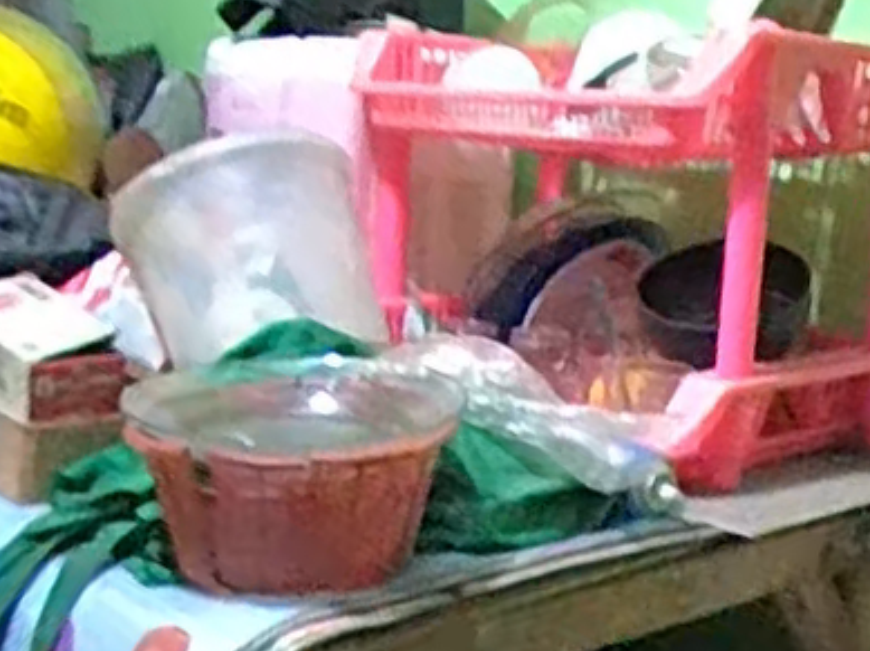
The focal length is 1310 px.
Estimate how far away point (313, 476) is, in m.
0.78
